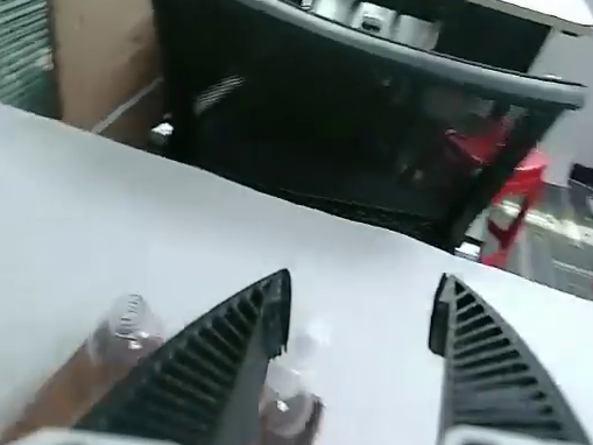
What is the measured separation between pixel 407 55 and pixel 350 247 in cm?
20.7

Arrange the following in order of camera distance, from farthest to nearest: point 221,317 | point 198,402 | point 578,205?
point 578,205 → point 221,317 → point 198,402

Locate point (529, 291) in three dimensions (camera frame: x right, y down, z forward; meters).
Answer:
(0.238, 0.071, 0.528)

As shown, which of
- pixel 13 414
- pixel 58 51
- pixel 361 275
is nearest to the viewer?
pixel 13 414

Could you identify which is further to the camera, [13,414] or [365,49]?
[365,49]

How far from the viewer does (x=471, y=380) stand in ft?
0.311

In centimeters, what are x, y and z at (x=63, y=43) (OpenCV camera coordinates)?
(-48.7, -37.5, 113.0)

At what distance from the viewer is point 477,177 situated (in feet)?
2.186

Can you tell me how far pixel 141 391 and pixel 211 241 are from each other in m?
0.412

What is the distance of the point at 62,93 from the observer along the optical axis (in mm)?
1185

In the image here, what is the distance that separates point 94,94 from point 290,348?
1.087 metres

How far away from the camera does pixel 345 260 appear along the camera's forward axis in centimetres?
51.4

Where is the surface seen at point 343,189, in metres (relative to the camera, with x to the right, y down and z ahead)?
(0.066, -0.047, 0.740)

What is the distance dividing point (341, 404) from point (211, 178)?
0.927 ft

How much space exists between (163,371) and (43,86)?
1191 mm

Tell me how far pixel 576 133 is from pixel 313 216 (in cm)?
219.6

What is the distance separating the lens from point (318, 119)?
674 mm

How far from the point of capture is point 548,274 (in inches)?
70.68

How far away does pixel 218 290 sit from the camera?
1.491ft

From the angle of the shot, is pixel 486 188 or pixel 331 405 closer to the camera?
pixel 331 405

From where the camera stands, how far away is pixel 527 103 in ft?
1.762

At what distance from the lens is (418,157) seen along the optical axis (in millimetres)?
671

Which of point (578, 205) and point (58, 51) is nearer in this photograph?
point (58, 51)
